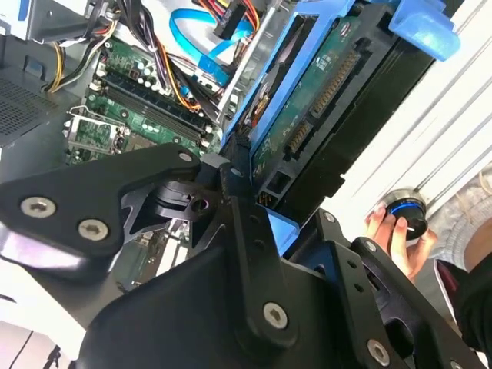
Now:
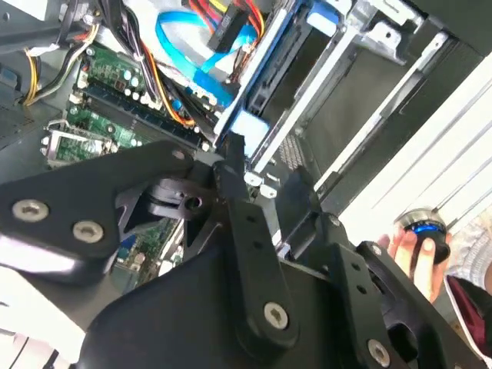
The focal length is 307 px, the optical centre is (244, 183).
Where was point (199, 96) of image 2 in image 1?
[203, 84]
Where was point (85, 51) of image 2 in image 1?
[104, 45]
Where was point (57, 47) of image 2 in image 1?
[83, 40]
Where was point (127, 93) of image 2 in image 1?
[140, 81]
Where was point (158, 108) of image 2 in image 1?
[168, 94]
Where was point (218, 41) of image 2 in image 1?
[222, 28]
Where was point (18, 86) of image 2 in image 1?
[43, 76]
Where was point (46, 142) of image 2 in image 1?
[68, 125]
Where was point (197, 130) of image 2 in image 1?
[201, 114]
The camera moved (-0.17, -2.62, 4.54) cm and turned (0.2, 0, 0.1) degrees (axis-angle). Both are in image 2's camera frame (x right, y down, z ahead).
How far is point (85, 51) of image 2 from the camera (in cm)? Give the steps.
Same point in image 1: (104, 45)
Lens distortion: small
Corrected for the turn = (104, 45) rotated by (-0.2, 0, -0.1) degrees = (104, 47)
Parallax in x = 104 - 85 = 19 px
Pixels from centre = 104 - 244 = -140 px
Depth = (focal length * move right - pixels from centre * move ahead) / parallax = (307 * (-0.17) - (-140) * 4.54) / 19 = (-52.19 - (-635.6)) / 19 = 583.41 / 19 = 30.7 cm
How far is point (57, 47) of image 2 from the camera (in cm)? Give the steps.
Same point in image 1: (83, 40)
Lens distortion: small
Corrected for the turn = (83, 40) rotated by (-0.2, 0, -0.1) degrees = (83, 42)
Parallax in x = 83 - 57 = 26 px
Pixels from centre = 83 - 244 = -161 px
Depth = (focal length * move right - pixels from centre * move ahead) / parallax = (307 * (-0.17) - (-161) * 4.54) / 26 = (-52.19 - (-730.94)) / 26 = 678.75 / 26 = 26.1 cm
